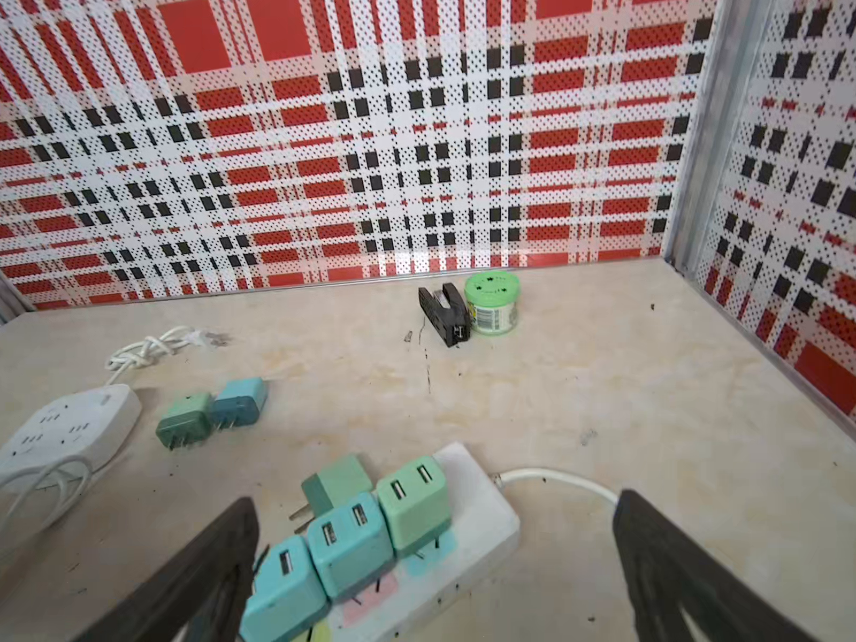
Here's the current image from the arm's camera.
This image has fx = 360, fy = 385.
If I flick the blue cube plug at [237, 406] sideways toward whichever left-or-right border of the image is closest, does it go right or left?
left

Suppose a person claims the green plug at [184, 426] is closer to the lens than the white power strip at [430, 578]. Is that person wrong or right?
wrong

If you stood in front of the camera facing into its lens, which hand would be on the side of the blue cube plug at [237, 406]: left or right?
right

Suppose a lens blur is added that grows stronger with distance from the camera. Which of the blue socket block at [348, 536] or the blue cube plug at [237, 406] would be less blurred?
the blue socket block

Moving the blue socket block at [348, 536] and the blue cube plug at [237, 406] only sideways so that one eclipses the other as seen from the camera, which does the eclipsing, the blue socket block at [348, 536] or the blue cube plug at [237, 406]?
the blue socket block

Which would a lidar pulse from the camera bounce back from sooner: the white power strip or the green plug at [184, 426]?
the white power strip

